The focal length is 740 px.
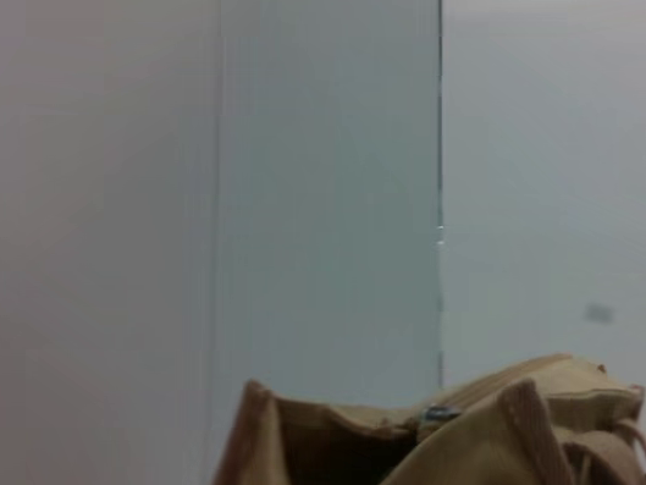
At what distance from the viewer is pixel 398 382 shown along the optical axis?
98.0cm

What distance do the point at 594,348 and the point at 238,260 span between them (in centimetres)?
52.5

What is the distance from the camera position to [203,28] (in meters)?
0.699

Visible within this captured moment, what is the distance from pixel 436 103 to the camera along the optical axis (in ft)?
3.634

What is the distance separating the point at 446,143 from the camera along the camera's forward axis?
1096 mm

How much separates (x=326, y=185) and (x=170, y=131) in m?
0.253

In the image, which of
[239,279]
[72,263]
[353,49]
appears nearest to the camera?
[72,263]

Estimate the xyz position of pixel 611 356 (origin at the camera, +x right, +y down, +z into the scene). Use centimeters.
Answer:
(37.4, 14.8, 96.7)

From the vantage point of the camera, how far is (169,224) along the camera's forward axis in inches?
24.91

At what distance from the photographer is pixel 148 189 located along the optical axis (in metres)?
0.613

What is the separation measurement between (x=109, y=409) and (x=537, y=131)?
712 millimetres

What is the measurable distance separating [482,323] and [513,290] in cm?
6.5

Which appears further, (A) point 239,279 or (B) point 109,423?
(A) point 239,279

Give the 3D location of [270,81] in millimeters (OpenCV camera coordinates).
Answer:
(-55, -170, 787)

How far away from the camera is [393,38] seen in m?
1.018

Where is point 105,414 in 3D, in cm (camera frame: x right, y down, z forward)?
(-16.1, 12.8, 55.4)

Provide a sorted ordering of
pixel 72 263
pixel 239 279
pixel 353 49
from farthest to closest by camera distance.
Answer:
1. pixel 353 49
2. pixel 239 279
3. pixel 72 263

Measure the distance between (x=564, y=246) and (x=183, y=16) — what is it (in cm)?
59.5

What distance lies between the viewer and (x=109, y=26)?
0.588 metres

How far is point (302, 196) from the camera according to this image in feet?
2.676

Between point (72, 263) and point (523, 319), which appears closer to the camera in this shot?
point (72, 263)

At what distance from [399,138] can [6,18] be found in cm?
60.3
